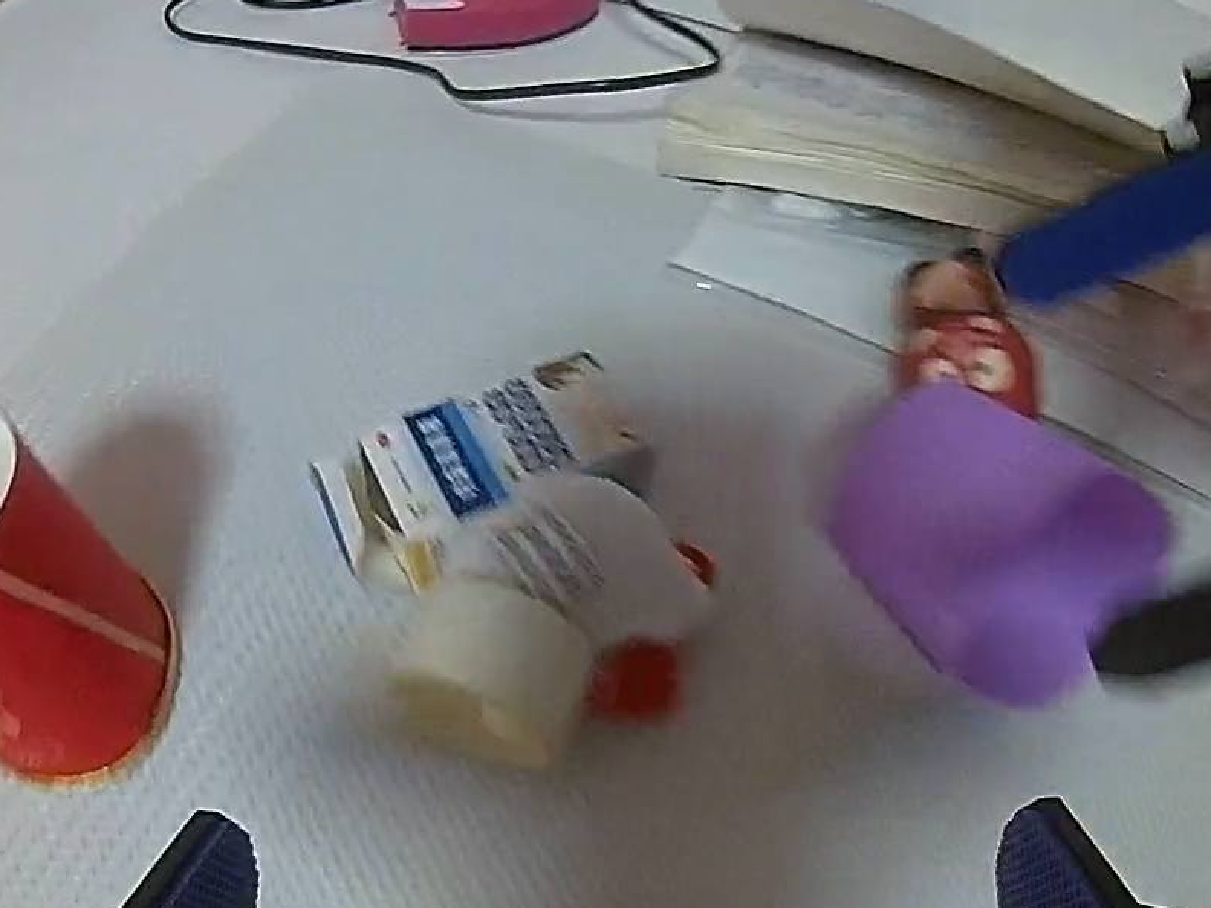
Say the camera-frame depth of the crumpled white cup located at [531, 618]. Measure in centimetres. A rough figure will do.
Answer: 20 cm
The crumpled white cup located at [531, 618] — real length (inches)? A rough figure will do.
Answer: 3 in
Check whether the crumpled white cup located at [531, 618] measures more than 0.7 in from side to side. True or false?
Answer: true
